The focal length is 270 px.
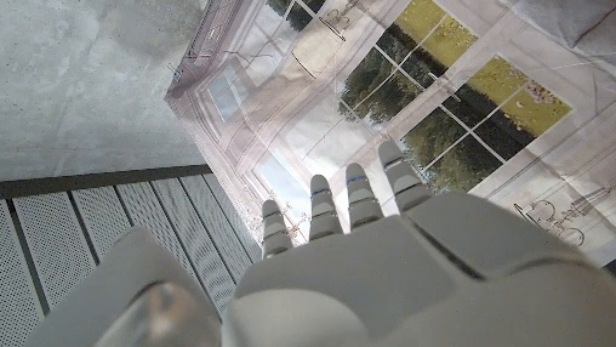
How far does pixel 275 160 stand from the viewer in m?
0.71

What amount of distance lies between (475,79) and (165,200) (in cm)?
151.0

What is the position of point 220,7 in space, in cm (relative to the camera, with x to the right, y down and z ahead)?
(-28.8, -49.4, 85.0)

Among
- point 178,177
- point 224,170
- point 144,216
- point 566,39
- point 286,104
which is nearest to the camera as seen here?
point 566,39

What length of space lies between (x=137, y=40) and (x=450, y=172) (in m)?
1.05

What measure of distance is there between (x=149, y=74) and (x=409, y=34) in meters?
0.97

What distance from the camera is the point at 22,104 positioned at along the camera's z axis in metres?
0.81

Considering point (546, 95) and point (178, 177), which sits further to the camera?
point (178, 177)

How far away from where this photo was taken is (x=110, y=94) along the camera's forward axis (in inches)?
39.25

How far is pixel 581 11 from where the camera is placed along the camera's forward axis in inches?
19.10

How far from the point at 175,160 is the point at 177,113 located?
0.80m

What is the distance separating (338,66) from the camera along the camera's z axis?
2.182ft

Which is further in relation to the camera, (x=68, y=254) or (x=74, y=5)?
(x=68, y=254)

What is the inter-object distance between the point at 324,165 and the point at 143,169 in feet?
4.25

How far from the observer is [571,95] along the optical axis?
486mm

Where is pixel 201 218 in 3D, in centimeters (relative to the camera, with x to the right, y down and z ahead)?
(-65.7, 25.7, 161.1)

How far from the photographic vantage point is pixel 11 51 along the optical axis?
0.70 meters

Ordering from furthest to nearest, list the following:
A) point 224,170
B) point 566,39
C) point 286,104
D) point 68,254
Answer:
point 68,254 → point 224,170 → point 286,104 → point 566,39

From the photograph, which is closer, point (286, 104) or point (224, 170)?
point (286, 104)

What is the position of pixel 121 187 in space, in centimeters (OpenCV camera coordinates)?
(-97.2, 6.7, 132.7)

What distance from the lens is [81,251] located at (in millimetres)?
1048

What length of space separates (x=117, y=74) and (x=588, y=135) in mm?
1293

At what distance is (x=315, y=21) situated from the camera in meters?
0.70
